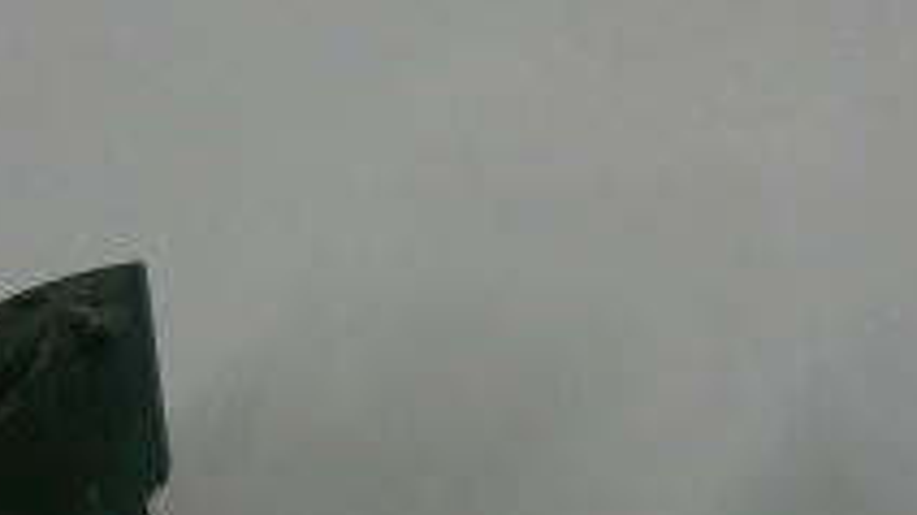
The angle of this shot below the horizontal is 53 deg.
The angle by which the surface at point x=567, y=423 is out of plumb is 90 deg.
